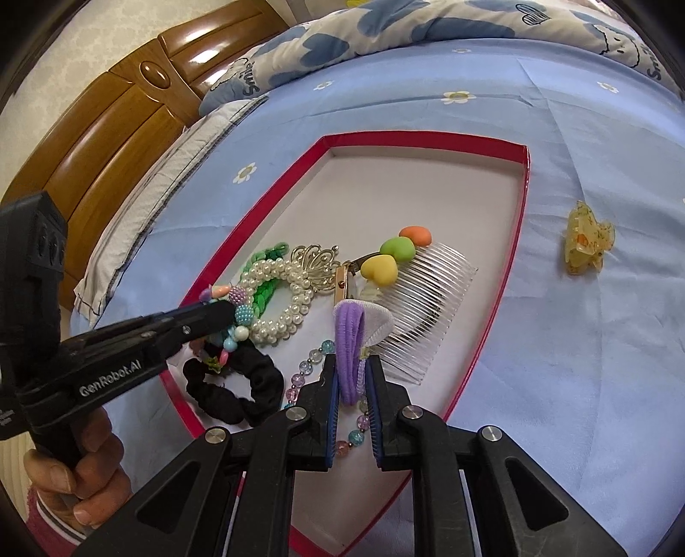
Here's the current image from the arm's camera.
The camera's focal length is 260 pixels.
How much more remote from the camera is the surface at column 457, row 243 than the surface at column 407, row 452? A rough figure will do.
It's 9 cm deeper.
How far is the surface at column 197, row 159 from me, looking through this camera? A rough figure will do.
52 cm or so.
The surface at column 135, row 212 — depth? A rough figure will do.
44 cm from the camera.
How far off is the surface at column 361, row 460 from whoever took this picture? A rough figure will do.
12 cm or so.
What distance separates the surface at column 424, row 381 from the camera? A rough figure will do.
It's about 13 cm away.
